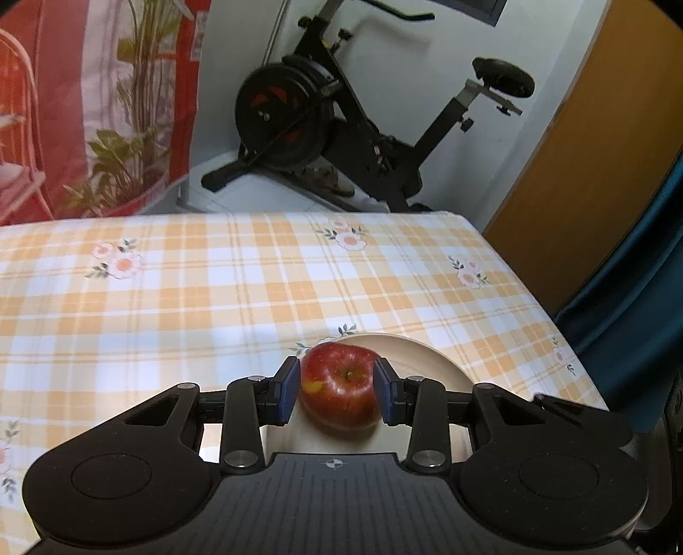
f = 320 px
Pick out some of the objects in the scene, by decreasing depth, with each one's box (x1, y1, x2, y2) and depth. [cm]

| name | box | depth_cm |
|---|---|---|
| black exercise bike | [202, 0, 535, 212] | 102.9 |
| beige plate | [263, 333, 473, 461] | 27.3 |

